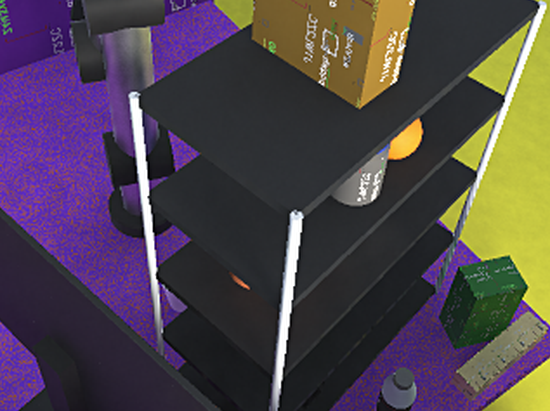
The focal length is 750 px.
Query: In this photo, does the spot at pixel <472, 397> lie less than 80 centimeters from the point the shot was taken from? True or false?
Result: False
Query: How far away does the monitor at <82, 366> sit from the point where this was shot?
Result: ~97.6 centimeters
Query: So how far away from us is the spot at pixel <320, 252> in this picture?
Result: ~85.3 centimeters
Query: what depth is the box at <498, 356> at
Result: ~129.3 centimeters
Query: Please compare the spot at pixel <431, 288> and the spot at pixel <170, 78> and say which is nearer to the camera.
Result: The spot at pixel <170, 78>
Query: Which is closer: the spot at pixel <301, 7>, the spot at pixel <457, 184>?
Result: The spot at pixel <301, 7>
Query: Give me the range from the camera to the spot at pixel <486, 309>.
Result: ~125.6 centimeters
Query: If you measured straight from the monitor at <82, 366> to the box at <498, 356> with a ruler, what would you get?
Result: ~69.4 centimeters
